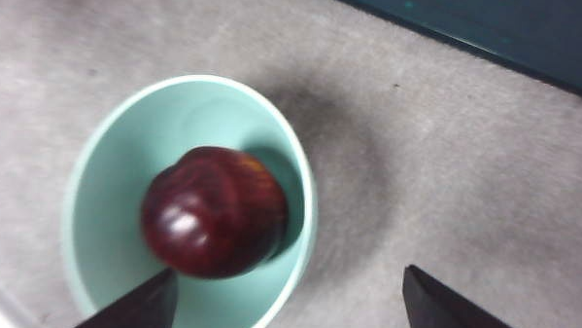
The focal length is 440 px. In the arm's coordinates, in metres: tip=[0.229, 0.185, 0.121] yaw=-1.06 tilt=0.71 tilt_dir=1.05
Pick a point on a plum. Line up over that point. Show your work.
Plum: pixel (215, 213)
Spot straight below the gripper: (368, 279)
Error right in the image ~ -0.045 m
Error up in the image ~ 0.024 m
Image right, in the arm's axes = (cos(yaw), sin(yaw)) = (cos(-1.06), sin(-1.06)) = (0.489, -0.872)
Image up, in the arm's axes = (-sin(yaw), cos(yaw)) = (0.872, 0.489)
Move = error right * image right + error up * image up = -0.045 * (0.489, -0.872) + 0.024 * (0.872, 0.489) = (-0.001, 0.051) m
Target = tip + move = (0.229, 0.185) + (-0.001, 0.051) = (0.228, 0.236) m
Distance to move = sqrt((-0.001)**2 + 0.051**2) = 0.051 m
Already lined up (within 0.02 m)? 0.051 >= 0.02, so no
